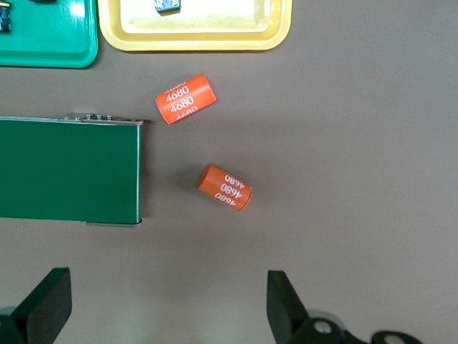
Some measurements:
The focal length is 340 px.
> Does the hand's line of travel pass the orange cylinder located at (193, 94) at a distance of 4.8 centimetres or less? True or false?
False
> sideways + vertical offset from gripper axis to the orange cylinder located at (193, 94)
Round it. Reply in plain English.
The in-plane displacement from the gripper axis to the orange cylinder located at (193, 94) amounts to 1 centimetre right and 11 centimetres up.
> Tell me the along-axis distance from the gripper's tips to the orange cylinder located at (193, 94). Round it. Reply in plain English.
The forward offset of the orange cylinder located at (193, 94) from the gripper's fingertips along the gripper's pointing direction is 33 centimetres.
